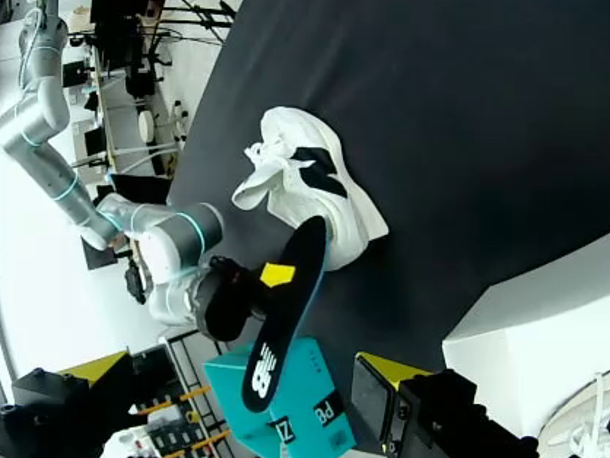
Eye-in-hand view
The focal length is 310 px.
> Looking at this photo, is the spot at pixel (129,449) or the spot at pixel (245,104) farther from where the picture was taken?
spot at pixel (129,449)
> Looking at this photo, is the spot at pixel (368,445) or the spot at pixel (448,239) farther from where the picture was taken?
spot at pixel (368,445)
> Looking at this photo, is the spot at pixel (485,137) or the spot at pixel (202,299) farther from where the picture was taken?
spot at pixel (202,299)
